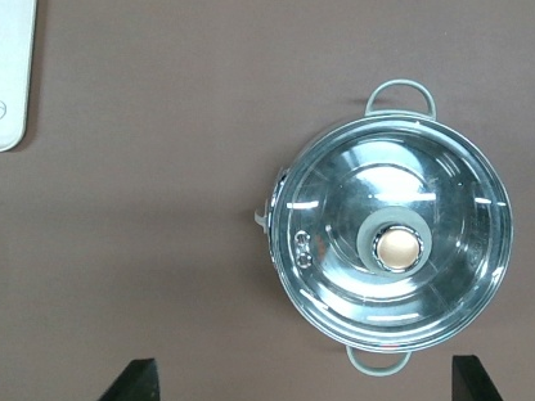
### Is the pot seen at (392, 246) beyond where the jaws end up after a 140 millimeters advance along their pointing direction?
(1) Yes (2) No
1

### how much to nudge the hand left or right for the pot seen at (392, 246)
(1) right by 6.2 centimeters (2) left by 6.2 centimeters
1

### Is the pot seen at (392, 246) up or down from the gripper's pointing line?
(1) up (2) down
2

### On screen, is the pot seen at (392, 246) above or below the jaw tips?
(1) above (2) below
1

